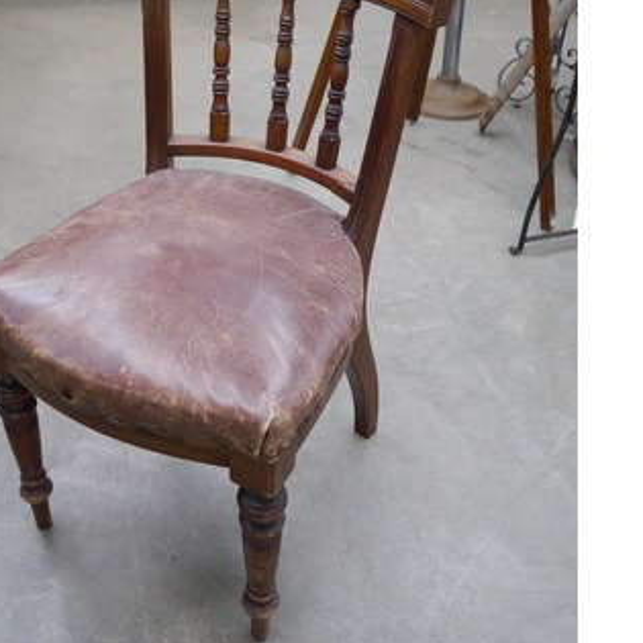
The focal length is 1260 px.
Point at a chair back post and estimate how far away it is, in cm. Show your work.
Location: (386, 133)
Endpoints: (366, 278), (413, 21)
Apparent size = sqrt((413 - 366)^2 + (278 - 21)^2) = 261 px
Physical size ≈ 33.1 cm
Distance from the camera = focal length * physical size / apparent size = 1260 * 33.1 / 261 = 159.8 cm
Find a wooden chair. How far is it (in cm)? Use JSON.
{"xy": [223, 248], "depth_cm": 154.5}
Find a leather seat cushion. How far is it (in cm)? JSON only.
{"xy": [182, 309], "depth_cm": 144.3}
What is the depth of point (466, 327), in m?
2.16
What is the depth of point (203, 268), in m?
1.51
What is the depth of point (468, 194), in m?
2.63
